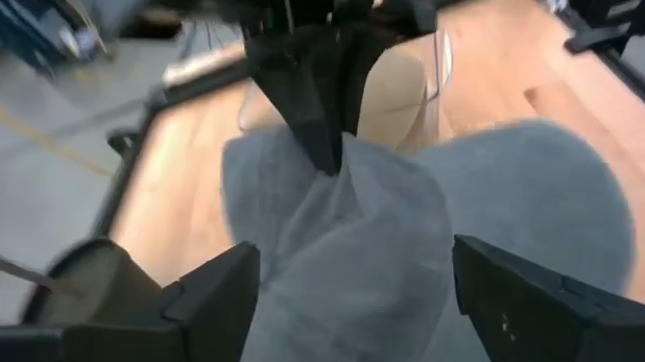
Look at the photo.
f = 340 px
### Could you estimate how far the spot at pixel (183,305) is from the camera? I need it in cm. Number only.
6

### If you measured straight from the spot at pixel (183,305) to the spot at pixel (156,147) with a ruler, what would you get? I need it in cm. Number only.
68

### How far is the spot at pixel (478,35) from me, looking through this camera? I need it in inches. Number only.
21

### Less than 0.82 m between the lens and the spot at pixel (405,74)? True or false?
True

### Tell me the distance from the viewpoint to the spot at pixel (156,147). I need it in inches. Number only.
26

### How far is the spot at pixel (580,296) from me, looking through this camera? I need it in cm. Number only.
6

